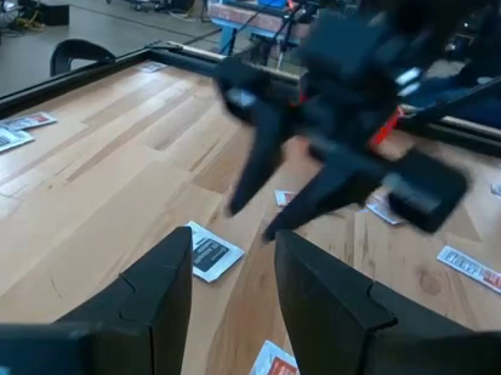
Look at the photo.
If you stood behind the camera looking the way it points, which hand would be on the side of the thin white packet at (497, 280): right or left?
right

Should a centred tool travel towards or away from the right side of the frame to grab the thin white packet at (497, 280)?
towards

